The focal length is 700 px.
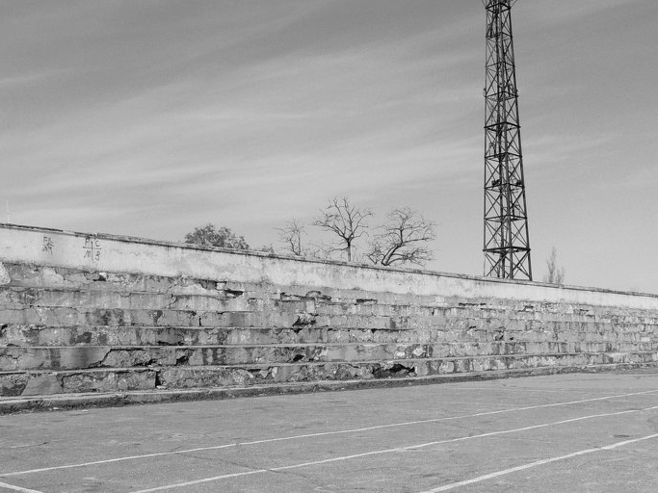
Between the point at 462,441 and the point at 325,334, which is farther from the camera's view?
the point at 325,334

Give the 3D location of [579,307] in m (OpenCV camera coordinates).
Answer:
(10.14, 2.48, 27.83)

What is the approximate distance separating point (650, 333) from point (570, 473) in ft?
90.6

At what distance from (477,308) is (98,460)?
57.4ft

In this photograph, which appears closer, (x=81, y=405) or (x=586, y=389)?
(x=81, y=405)

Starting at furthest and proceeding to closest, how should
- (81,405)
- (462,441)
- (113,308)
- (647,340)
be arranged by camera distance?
(647,340), (113,308), (81,405), (462,441)

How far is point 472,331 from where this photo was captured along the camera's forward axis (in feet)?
71.1

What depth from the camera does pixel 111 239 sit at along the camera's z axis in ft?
48.9

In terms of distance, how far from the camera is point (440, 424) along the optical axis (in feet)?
30.6

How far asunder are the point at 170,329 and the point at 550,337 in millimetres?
15084

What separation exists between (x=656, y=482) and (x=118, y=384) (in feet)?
32.3

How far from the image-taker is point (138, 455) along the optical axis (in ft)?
22.9

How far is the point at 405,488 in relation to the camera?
5330mm

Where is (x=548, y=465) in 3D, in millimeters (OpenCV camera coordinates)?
(1978, 1975, 6183)

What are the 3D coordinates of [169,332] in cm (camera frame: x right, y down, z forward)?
(-324, 176, 1427)

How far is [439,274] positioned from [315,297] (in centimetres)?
572

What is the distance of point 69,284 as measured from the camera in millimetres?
13963

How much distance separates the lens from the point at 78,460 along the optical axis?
22.1 feet

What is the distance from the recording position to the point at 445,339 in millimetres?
20550

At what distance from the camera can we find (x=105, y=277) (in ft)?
47.9

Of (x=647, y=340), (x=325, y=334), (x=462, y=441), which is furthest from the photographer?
(x=647, y=340)

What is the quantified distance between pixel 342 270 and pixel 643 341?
17002 mm

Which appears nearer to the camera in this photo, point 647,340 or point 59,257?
point 59,257
